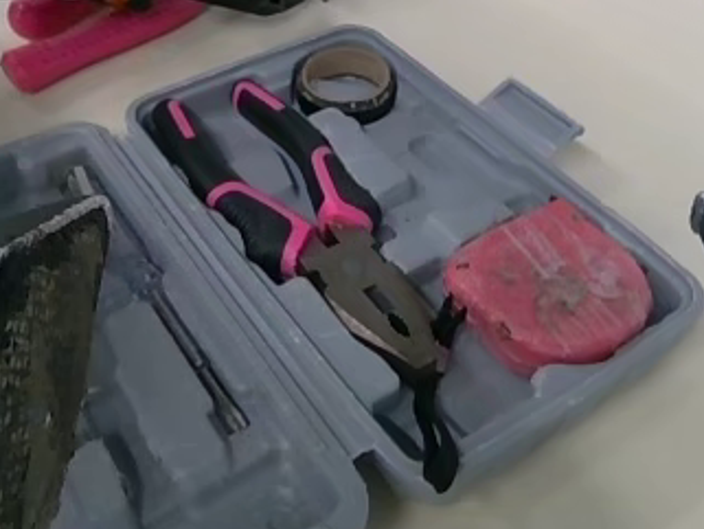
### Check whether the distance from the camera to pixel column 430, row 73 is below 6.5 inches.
no

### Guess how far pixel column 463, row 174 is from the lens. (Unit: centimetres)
around 31.1 centimetres

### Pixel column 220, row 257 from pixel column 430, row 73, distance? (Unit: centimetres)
around 12.8 centimetres

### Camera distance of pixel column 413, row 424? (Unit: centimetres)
around 24.2 centimetres

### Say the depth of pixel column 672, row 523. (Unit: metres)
around 0.236 metres

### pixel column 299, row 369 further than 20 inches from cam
no

